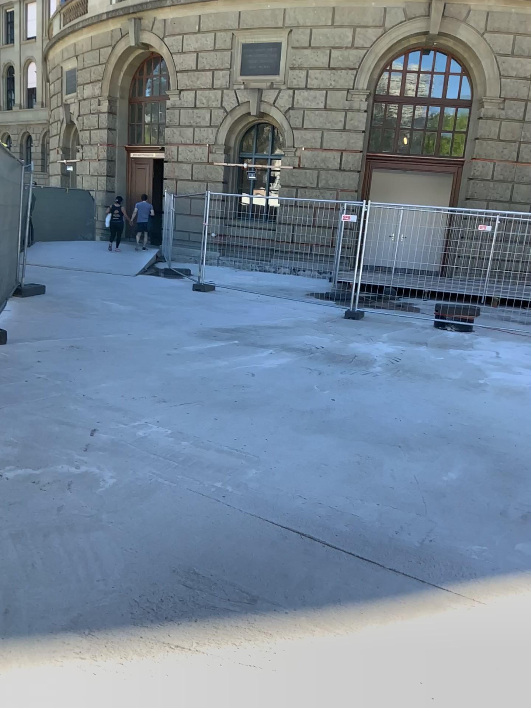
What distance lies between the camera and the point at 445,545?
8.96ft

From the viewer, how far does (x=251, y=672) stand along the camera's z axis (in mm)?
1852

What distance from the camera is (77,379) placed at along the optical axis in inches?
188

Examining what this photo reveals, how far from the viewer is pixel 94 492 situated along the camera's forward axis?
9.53ft

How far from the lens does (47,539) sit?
2.46 meters

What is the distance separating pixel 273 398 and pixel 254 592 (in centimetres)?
260

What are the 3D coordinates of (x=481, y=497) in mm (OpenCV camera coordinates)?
(1191, 810, 3291)

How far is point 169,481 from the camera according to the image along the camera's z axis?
10.2 feet

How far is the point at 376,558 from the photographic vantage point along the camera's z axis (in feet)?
8.38

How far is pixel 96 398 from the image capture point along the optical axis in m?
4.37

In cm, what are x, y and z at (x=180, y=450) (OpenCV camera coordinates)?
(-52, 59, 355)

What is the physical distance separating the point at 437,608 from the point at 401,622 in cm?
19

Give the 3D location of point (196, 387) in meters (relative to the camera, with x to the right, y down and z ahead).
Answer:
(-0.58, 0.29, 4.89)

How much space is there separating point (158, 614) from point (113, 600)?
0.58ft

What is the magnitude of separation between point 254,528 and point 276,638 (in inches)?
28.1

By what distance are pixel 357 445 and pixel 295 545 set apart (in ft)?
4.69

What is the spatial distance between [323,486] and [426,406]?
2026 mm

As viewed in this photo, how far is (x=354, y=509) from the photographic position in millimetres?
2996
